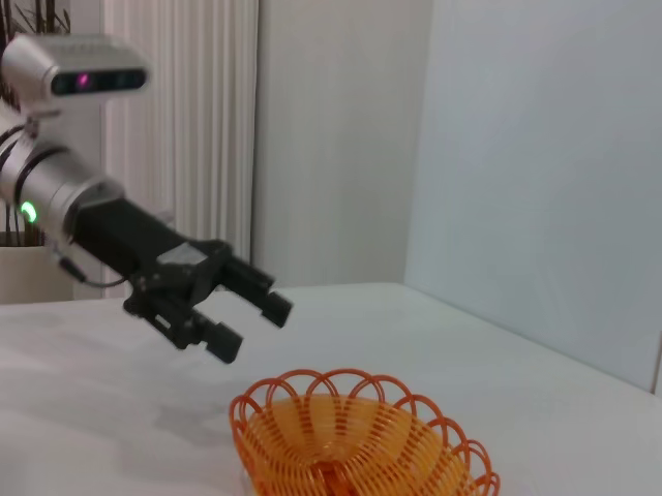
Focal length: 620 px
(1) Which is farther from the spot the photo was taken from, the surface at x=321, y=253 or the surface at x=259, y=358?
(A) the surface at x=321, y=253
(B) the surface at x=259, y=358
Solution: (A) the surface at x=321, y=253
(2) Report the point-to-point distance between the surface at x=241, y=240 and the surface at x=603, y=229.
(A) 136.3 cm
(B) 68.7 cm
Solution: (A) 136.3 cm
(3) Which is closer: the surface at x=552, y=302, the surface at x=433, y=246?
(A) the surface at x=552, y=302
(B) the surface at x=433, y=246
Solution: (A) the surface at x=552, y=302
